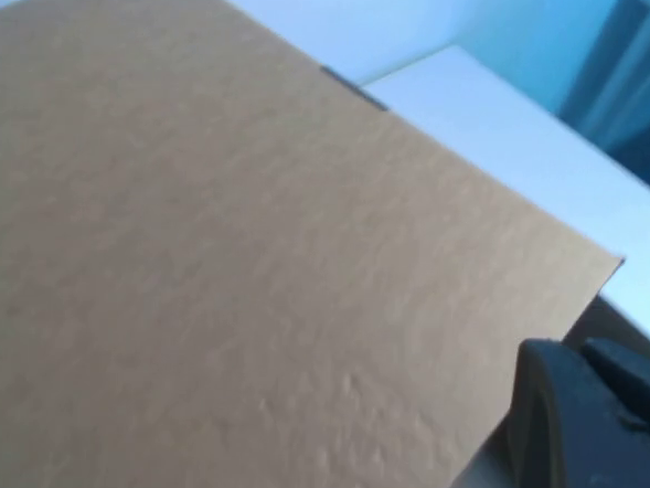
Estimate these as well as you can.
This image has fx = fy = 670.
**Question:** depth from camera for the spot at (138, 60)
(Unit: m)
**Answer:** approx. 0.374m

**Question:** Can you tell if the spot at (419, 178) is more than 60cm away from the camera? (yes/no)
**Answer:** no

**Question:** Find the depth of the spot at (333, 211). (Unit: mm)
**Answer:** approx. 331mm

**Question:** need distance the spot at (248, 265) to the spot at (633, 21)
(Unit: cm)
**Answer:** approx. 110.6cm

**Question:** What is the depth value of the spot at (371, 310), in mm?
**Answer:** approx. 299mm

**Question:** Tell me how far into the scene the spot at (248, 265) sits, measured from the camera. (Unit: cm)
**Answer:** approx. 30.2cm

